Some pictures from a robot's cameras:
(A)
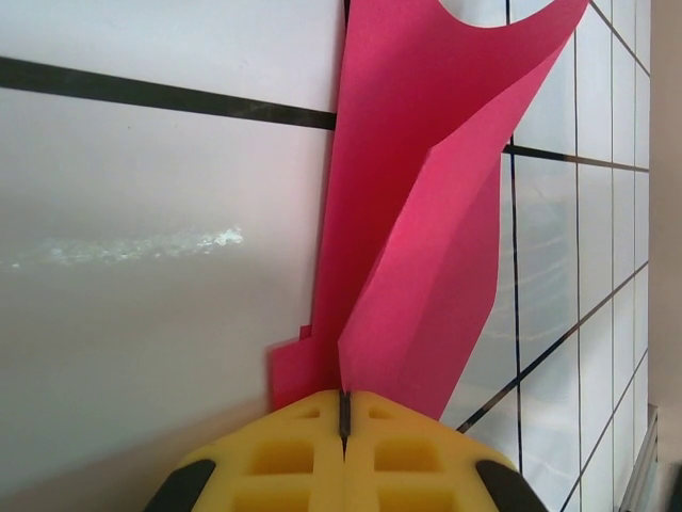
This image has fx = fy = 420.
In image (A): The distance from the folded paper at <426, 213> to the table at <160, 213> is 8 cm.
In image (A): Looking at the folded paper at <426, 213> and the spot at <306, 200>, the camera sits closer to the spot at <306, 200>.
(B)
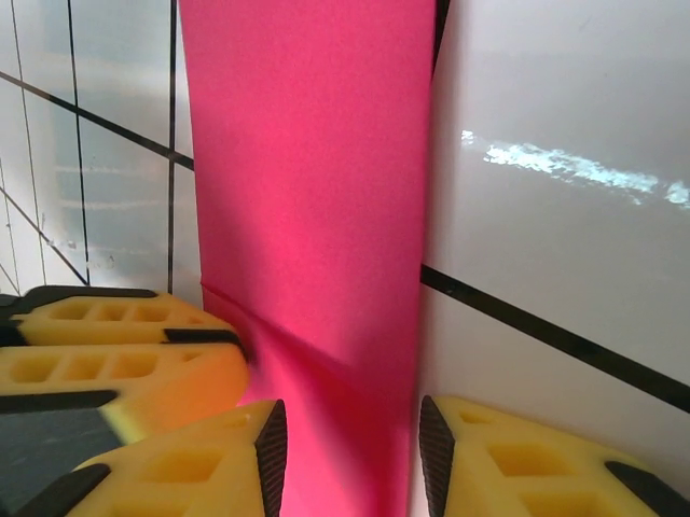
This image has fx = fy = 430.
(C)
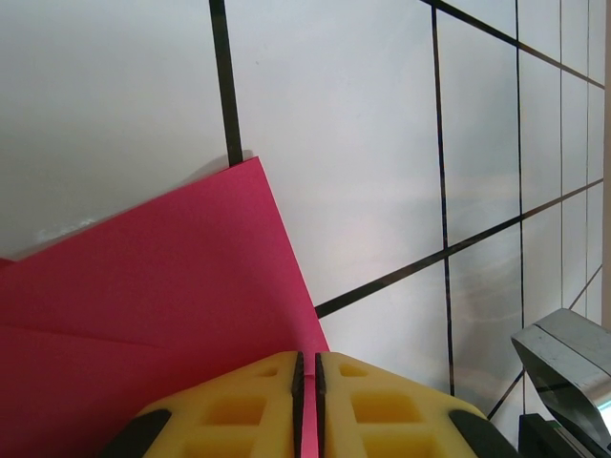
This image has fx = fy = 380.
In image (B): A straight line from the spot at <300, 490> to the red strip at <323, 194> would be 9 cm long.
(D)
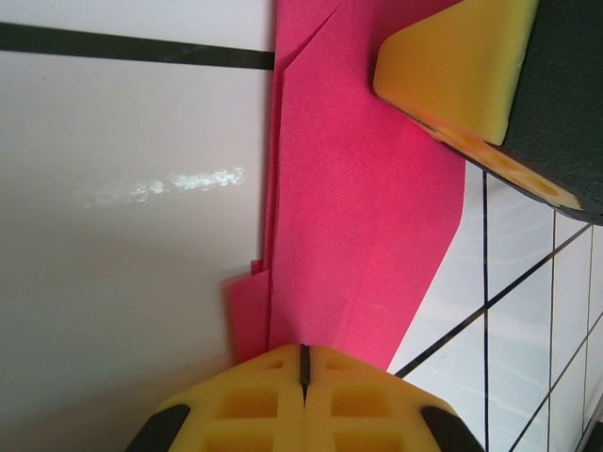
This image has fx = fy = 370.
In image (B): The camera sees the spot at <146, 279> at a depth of 19 cm.
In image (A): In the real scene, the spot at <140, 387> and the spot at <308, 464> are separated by 3 cm, point to point.
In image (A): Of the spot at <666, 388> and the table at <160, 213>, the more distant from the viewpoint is the spot at <666, 388>.
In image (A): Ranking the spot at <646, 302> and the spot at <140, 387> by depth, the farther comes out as the spot at <646, 302>.
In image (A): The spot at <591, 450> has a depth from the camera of 29 cm.
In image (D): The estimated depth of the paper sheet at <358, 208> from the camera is 11 cm.
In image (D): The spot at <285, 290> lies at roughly 9 cm from the camera.
